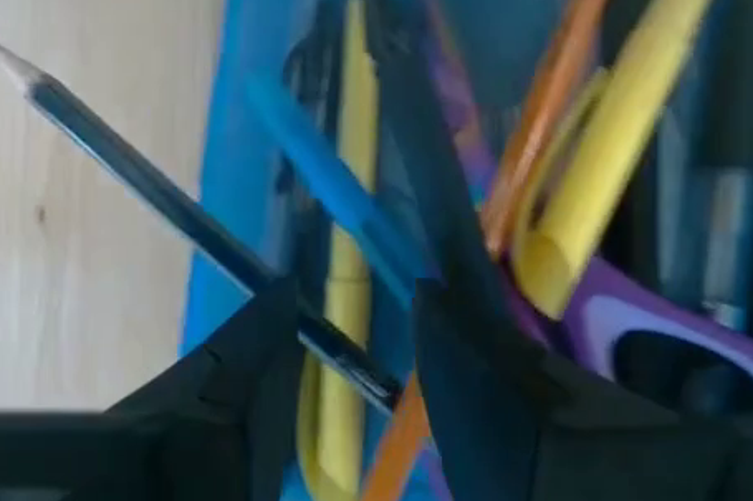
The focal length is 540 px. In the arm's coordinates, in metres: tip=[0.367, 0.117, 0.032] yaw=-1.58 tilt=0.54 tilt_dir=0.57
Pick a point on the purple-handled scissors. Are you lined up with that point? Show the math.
Purple-handled scissors: at (657, 336)
Spot straight below the gripper: (374, 302)
Offset right in the image: about 0.058 m
Offset up in the image: about -0.005 m
Image right, in the arm's axes = (cos(yaw), sin(yaw)) = (cos(-1.58), sin(-1.58)) = (-0.009, -1.000)
Image up, in the arm's axes = (-sin(yaw), cos(yaw)) = (1.000, -0.009)
Move = offset right * image right + offset up * image up = 0.058 * (-0.009, -1.000) + (-0.005) * (1.000, -0.009) = (-0.006, -0.058) m
Goal = tip + move = (0.367, 0.117) + (-0.006, -0.058) = (0.361, 0.059) m
Length of the move = sqrt((-0.006)^2 + (-0.058)^2) = 0.058 m
Lined up (within 0.02 m)? 0.058 >= 0.02, so no
